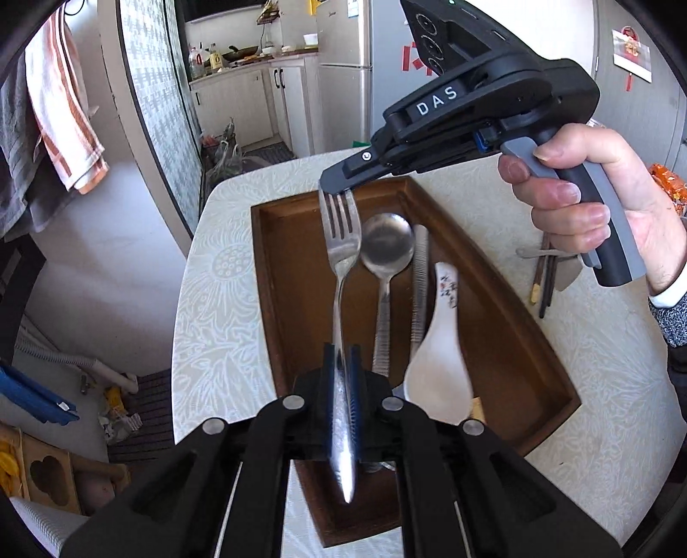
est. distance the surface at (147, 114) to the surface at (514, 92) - 0.938 m
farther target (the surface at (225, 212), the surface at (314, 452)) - the surface at (225, 212)
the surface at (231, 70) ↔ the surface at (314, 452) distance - 2.118 m
